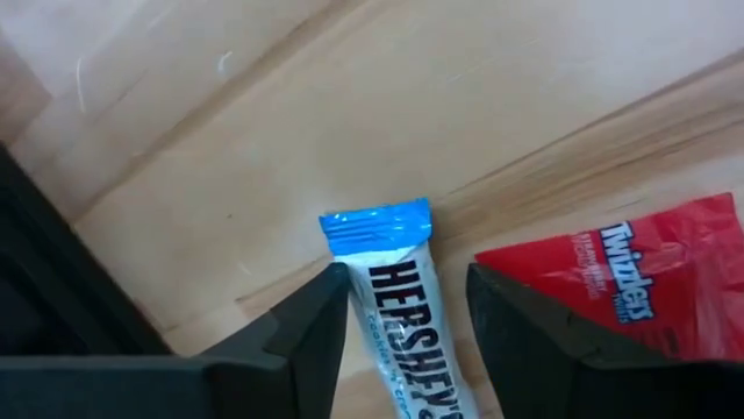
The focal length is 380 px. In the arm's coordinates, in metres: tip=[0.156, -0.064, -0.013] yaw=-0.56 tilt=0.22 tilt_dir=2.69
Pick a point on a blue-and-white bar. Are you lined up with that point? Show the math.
Blue-and-white bar: at (400, 320)
Going straight down, the gripper lands at: (410, 278)
Error right in the image ≈ 0.000 m
Error up in the image ≈ -0.005 m
Image right, in the arm's axes = (cos(yaw), sin(yaw)) = (cos(-0.56), sin(-0.56)) = (0.847, -0.531)
Image up, in the arm's axes = (-sin(yaw), cos(yaw)) = (0.531, 0.847)
Move = error right × image right + error up × image up = 0.000 × (0.847, -0.531) + (-0.005) × (0.531, 0.847) = (-0.003, -0.004) m
Goal = tip + move = (0.156, -0.064) + (-0.003, -0.004) = (0.153, -0.068) m
Distance to move = √((-0.003)² + (-0.004)²) = 0.005 m
Lined up (within 0.02 m)? 0.005 < 0.02, so yes
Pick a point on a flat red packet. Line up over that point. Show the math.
Flat red packet: at (651, 285)
Going straight down, the gripper lands at: (410, 278)
Error right in the image ≈ 0.060 m
Error up in the image ≈ 0.007 m
Image right, in the arm's axes = (cos(yaw), sin(yaw)) = (cos(-0.56), sin(-0.56)) = (0.847, -0.531)
Image up, in the arm's axes = (-sin(yaw), cos(yaw)) = (0.531, 0.847)
Move = error right × image right + error up × image up = 0.060 × (0.847, -0.531) + 0.007 × (0.531, 0.847) = (0.055, -0.026) m
Goal = tip + move = (0.156, -0.064) + (0.055, -0.026) = (0.211, -0.090) m
Distance to move = √(0.055² + (-0.026)²) = 0.061 m
Lined up before moving (within 0.02 m)? 0.061 ≥ 0.02, so no
